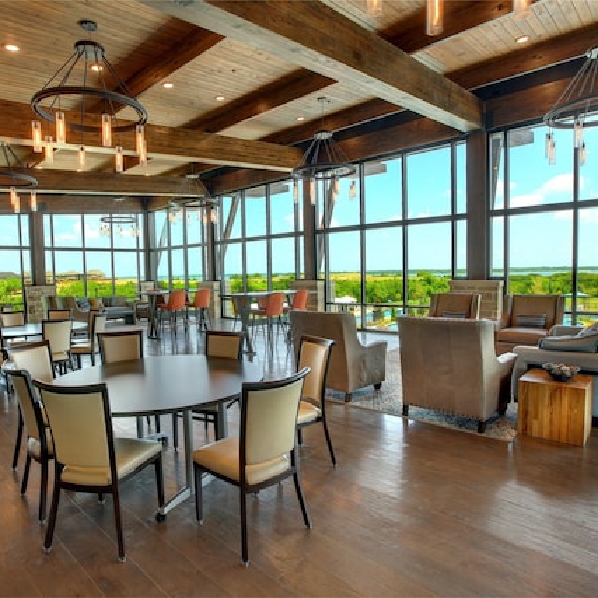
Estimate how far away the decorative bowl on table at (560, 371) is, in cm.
346.1
